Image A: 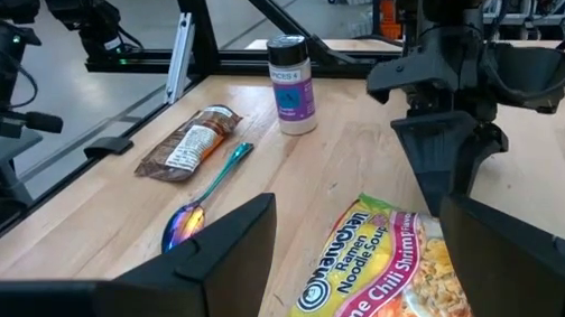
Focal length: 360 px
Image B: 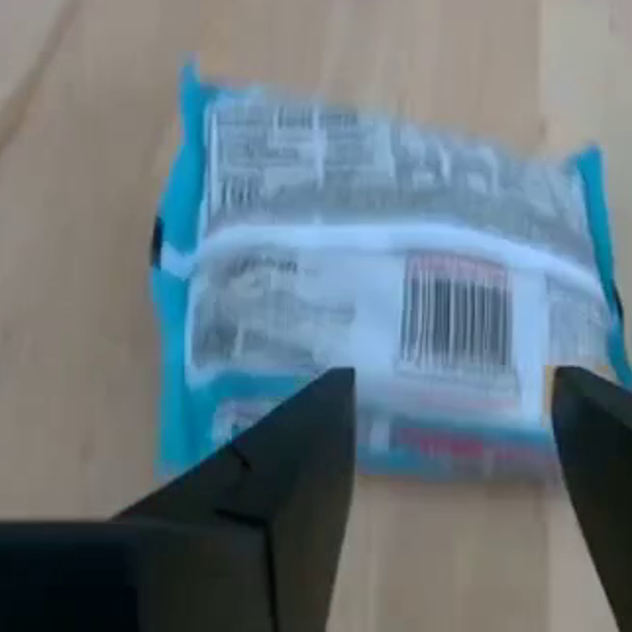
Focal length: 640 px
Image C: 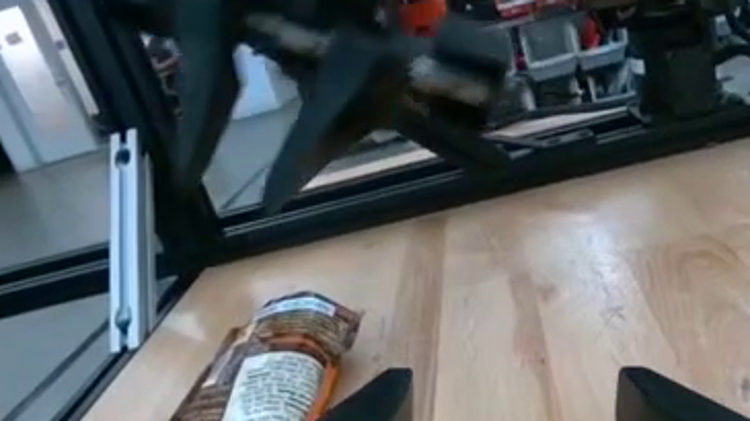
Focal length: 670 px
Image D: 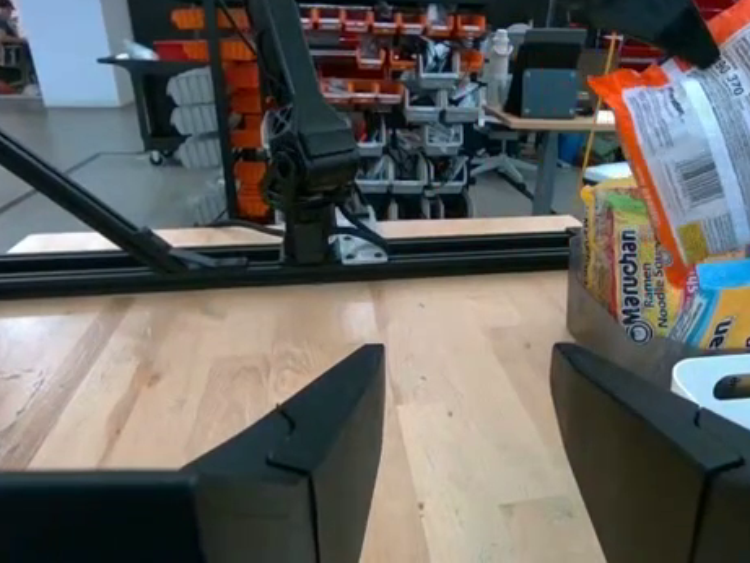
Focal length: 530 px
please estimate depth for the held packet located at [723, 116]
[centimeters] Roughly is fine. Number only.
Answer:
31
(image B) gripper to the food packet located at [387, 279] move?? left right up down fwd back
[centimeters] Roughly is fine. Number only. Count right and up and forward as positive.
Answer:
-1, 0, 5
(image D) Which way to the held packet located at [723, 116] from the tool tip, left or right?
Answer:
right
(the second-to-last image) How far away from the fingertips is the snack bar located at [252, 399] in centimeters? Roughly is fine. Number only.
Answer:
18
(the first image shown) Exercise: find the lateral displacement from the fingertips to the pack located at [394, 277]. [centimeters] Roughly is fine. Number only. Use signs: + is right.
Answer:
3
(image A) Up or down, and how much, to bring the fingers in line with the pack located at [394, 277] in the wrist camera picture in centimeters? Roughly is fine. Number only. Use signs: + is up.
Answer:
-10
